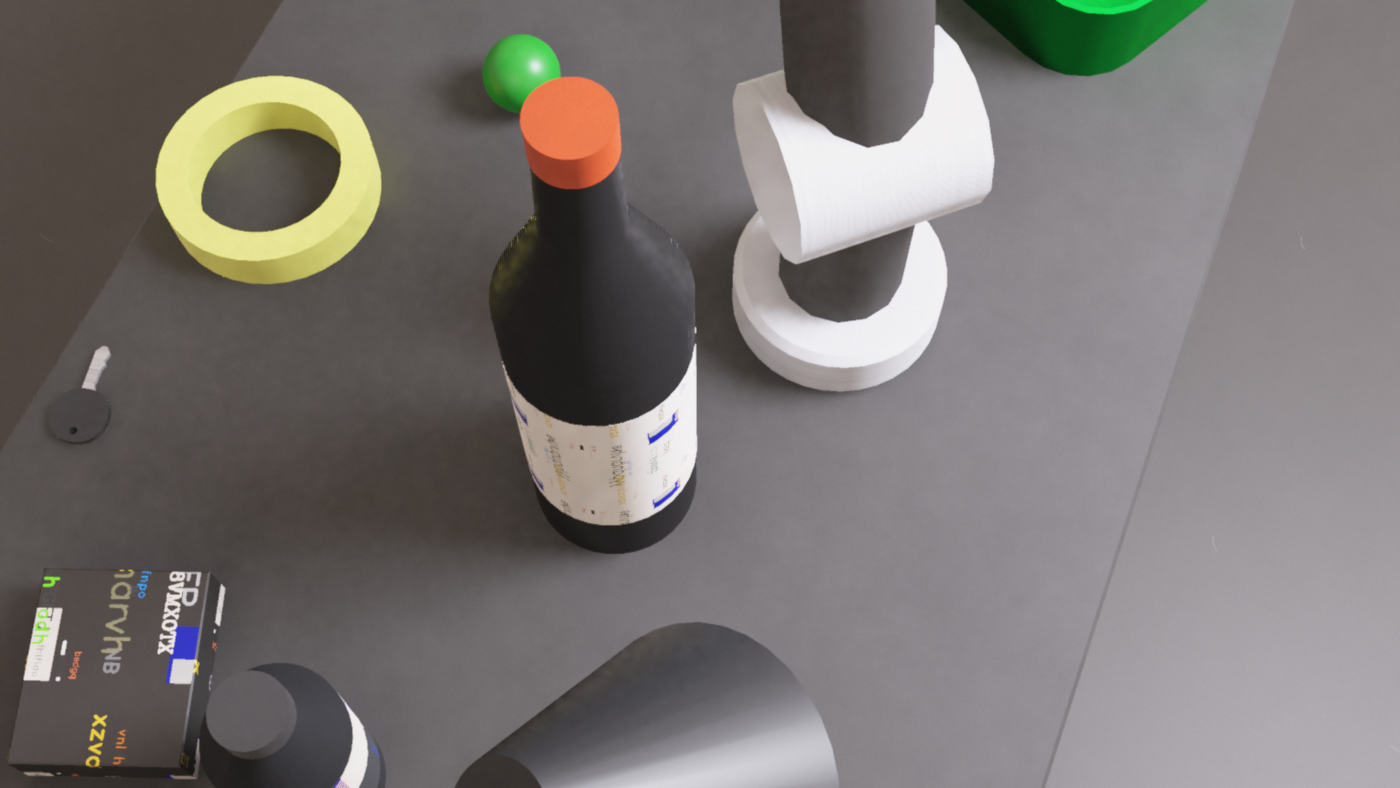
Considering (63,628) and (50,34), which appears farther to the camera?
(50,34)

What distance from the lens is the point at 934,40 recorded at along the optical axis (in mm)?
638

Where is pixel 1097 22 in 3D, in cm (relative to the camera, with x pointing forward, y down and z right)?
(82.9, -18.6, 19.9)

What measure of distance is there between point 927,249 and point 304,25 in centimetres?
35.8

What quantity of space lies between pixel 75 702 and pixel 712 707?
0.352 m

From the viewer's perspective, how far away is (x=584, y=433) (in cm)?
63.2

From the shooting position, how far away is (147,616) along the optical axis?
0.723m

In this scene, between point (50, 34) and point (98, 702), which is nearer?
point (98, 702)

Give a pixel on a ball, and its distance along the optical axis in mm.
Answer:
[518, 70], 828 mm

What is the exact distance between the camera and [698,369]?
801 millimetres

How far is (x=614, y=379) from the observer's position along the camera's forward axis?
23.30 inches

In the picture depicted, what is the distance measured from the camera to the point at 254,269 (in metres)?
0.807

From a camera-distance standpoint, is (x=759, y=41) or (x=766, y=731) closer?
(x=766, y=731)

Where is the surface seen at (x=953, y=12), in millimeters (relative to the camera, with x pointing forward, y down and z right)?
(888, -205, 136)

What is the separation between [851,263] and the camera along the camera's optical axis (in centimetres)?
72.0

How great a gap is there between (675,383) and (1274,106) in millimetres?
1158

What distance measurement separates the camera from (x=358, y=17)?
0.887 m

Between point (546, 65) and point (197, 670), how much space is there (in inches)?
13.35
